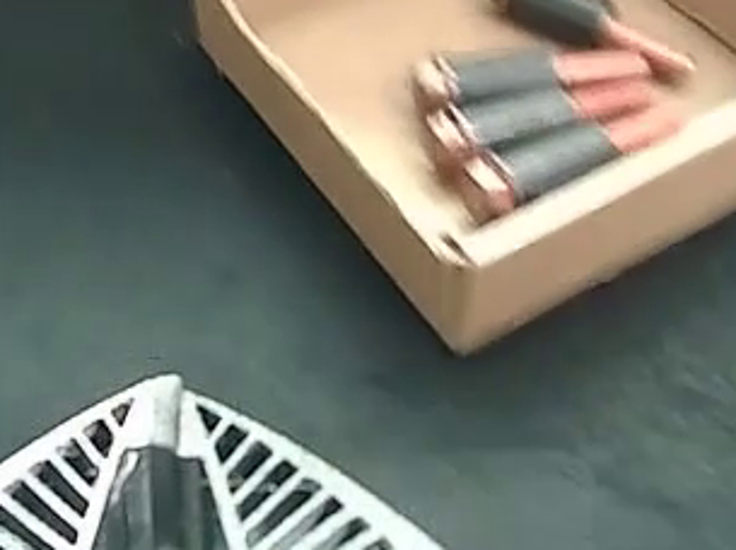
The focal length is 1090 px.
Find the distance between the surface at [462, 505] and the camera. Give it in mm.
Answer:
I'd say 259mm.
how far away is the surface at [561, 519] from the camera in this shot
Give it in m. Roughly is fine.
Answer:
About 0.26m from the camera.
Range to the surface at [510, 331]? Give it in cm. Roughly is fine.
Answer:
The depth is 29cm.
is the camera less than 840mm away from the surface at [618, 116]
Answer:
Yep.
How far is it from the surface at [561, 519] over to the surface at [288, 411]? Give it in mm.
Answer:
~68mm
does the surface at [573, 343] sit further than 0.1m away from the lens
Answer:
Yep.
